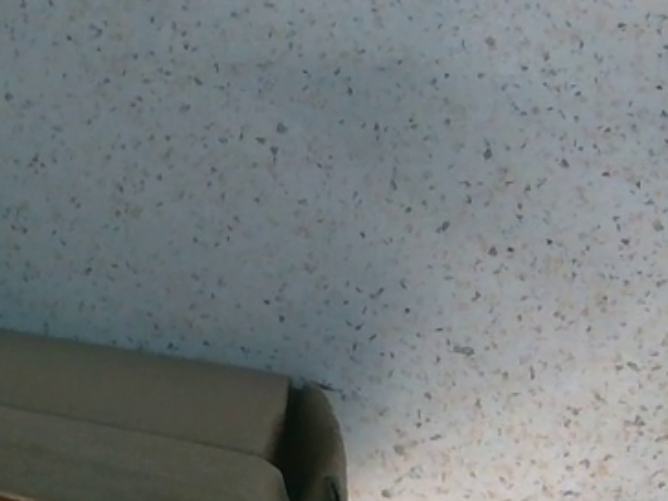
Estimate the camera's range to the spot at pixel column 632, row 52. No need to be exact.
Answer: Around 29 cm
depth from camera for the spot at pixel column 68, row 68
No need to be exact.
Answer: Around 28 cm
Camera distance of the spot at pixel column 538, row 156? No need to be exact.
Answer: Around 28 cm
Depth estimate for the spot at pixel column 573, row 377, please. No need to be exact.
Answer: Around 27 cm
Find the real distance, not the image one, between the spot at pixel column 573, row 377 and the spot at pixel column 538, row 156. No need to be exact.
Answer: Around 8 cm
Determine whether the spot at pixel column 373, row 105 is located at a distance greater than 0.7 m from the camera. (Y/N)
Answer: N
